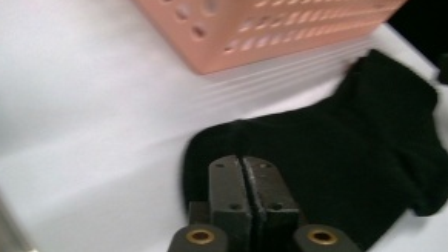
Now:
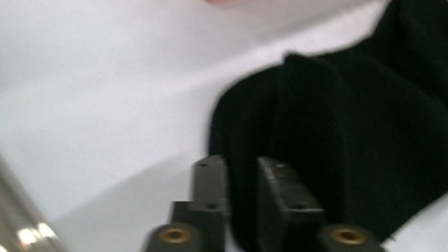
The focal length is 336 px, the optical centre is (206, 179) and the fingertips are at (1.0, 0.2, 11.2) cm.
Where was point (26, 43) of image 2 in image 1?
[37, 110]
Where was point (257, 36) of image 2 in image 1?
[239, 105]
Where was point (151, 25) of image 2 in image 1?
[146, 95]
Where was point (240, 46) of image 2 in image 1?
[223, 114]
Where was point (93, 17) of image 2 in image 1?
[95, 88]
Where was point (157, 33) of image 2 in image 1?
[150, 102]
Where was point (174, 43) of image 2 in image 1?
[166, 111]
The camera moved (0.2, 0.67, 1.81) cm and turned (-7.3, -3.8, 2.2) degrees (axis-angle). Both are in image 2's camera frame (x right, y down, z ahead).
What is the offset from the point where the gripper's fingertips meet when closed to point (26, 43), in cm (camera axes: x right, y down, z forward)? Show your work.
Same point in image 1: (37, 110)
Lens distortion: small
Corrected for the turn = (37, 110) rotated by (7.3, 3.8, -2.2) degrees = (56, 73)
Parallax in x = 56 - 26 = 30 px
Pixels from centre = 56 - 206 = -150 px
Depth = (focal length * move right - pixels from centre * move ahead) / parallax = (336 * 0.2 - (-150) * 1.81) / 30 = (67.2 - (-271.5)) / 30 = 338.7 / 30 = 11.3 cm
Right of the camera = (x - centre x) * depth / focal length = (26 - 206) * 11.3 / 336 = -6.1 cm
Down from the camera = (y - centre y) * depth / focal length = (43 - 179) * 11.3 / 336 = -4.6 cm
Offset = (right, down, depth) - fingertips = (-6.1, -4.6, 11.3) - (1.0, 0.2, 11.2) = (-7.1, -4.8, 0.1) cm
Would the fingertips close on that exact spot? no
